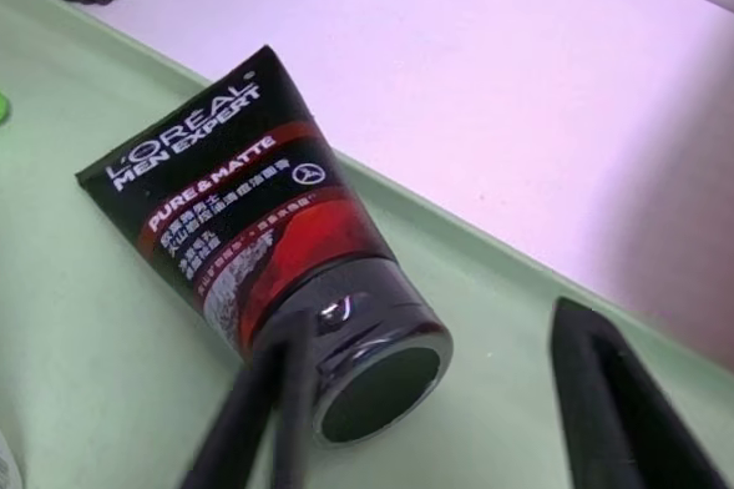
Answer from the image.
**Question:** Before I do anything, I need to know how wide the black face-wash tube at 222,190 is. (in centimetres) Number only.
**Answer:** 5.2

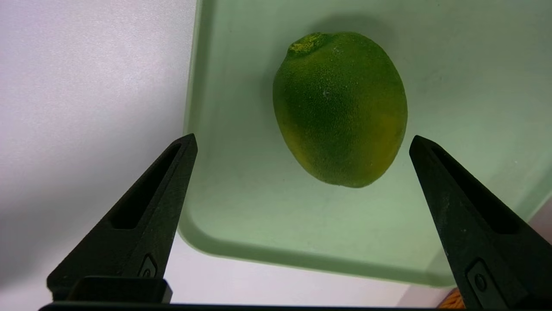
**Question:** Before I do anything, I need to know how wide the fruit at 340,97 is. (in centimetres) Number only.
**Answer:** 6.2

